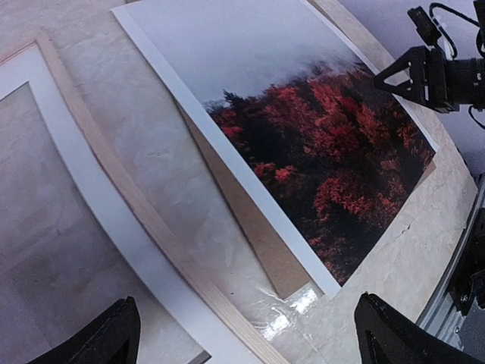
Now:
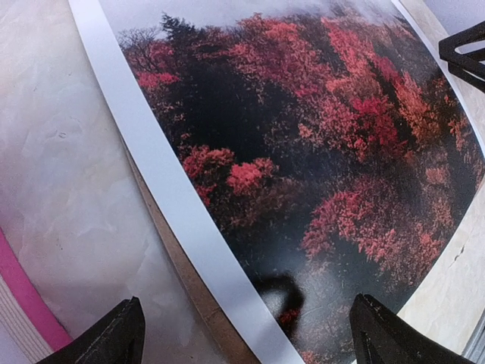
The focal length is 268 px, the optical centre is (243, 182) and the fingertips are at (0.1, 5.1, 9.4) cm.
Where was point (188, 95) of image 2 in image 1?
[248, 138]
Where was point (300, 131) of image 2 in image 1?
[304, 150]
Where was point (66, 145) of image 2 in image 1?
[161, 159]
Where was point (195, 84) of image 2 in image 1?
[251, 131]
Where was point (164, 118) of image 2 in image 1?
[240, 150]
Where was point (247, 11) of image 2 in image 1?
[266, 84]
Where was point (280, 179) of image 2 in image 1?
[298, 174]
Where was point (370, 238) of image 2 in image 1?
[349, 201]
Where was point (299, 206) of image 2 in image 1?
[309, 187]
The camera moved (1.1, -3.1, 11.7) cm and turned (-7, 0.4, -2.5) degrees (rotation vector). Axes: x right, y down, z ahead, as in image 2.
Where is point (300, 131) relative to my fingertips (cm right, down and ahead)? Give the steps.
In image 1: (304, 150)
Lens distortion: too large to triangulate
Depth by eye ≈ 13.4 cm
Right of the camera = (x - centre x) · depth / focal length = (300 - 243) · 13.4 / 268 = 2.9 cm
Down from the camera = (y - centre y) · depth / focal length = (131 - 182) · 13.4 / 268 = -2.5 cm
Offset = (right, down, depth) - fingertips = (2.9, -2.5, 13.4) - (0.1, 5.1, 9.4) = (2.8, -7.6, 4.0) cm
Would the fingertips close on that exact spot? no
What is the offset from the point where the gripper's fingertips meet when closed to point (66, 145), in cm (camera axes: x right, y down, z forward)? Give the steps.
In image 1: (161, 159)
Lens distortion: too large to triangulate
Depth by eye ≈ 10.2 cm
Right of the camera ≈ -8.0 cm
Down from the camera ≈ -1.7 cm
Offset = (right, down, depth) - fingertips = (-8.0, -1.7, 10.2) - (0.1, 5.1, 9.4) = (-8.1, -6.8, 0.8) cm
Would the fingertips close on that exact spot? no
